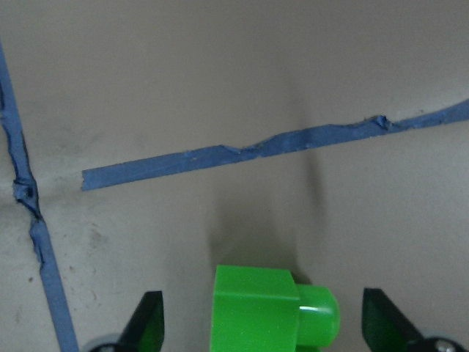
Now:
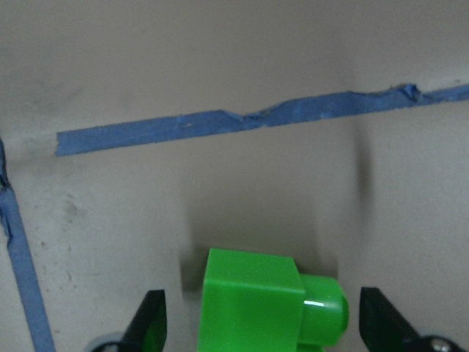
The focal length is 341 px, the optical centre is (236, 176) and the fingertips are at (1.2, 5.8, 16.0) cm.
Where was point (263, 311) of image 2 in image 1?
[265, 317]
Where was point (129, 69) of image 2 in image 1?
[142, 114]
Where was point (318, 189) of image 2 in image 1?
[307, 209]
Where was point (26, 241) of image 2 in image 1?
[56, 266]
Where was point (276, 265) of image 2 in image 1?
[275, 277]
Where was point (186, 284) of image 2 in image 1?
[197, 297]
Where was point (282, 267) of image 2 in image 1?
[280, 278]
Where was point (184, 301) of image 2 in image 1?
[196, 313]
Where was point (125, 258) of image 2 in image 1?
[143, 277]
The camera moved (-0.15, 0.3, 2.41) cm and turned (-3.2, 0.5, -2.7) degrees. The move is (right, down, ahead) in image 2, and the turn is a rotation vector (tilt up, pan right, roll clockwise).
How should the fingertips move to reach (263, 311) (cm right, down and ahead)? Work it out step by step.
Match in image 1: (265, 317)
Lens distortion: small
Corrected for the turn = (265, 317) rotated by (3.2, -0.5, 2.7) degrees = (255, 296)
Parallax in y = 296 - 311 = -15 px
Pixels from centre = 296 - 176 = 120 px
Depth = (focal length · move down - pixels from centre · move ahead) / parallax = (341 · 0.3 - 120 · 2.41) / (-15) = (102.3 - 289.2) / (-15) = -186.9 / (-15) = 12.5 cm
Right of the camera = (x - centre x) · depth / focal length = (263 - 236) · 12.5 / 341 = 1.0 cm
Down from the camera = (y - centre y) · depth / focal length = (311 - 176) · 12.5 / 341 = 4.9 cm
From the fingertips = (right, down, depth) - fingertips = (1.0, 4.9, 12.5) - (1.2, 5.8, 16.0) = (-0.2, -0.9, -3.5) cm
Would closing now pinch that exact spot? maybe
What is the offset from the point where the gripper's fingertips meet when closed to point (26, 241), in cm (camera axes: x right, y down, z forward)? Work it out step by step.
Match in image 1: (56, 266)
Lens distortion: small
Corrected for the turn = (56, 266) rotated by (3.2, -0.5, 2.7) degrees = (51, 238)
Parallax in x = 51 - 26 = 25 px
Pixels from centre = 51 - 236 = -185 px
Depth = (focal length · move right - pixels from centre · move ahead) / parallax = (341 · (-0.15) - (-185) · 2.41) / 25 = (-51.15 - (-445.85)) / 25 = 394.7 / 25 = 15.8 cm
Right of the camera = (x - centre x) · depth / focal length = (26 - 236) · 15.8 / 341 = -9.7 cm
Down from the camera = (y - centre y) · depth / focal length = (241 - 176) · 15.8 / 341 = 3.0 cm
From the fingertips = (right, down, depth) - fingertips = (-9.7, 3.0, 15.8) - (1.2, 5.8, 16.0) = (-10.9, -2.8, -0.2) cm
Would closing now pinch that exact spot? no
